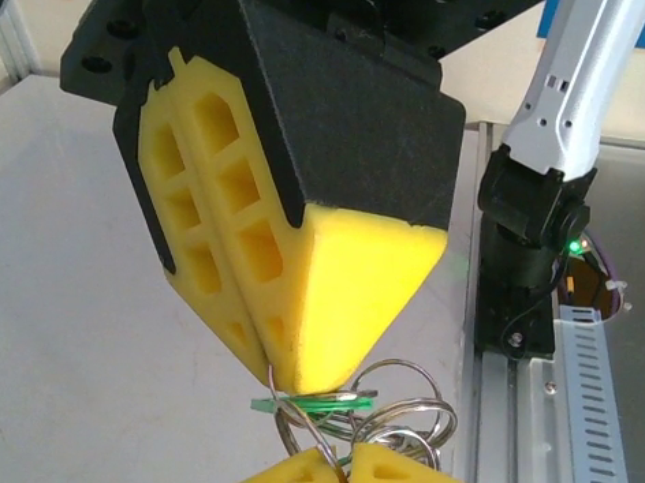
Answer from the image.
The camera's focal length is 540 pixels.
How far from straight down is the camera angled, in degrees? 48 degrees
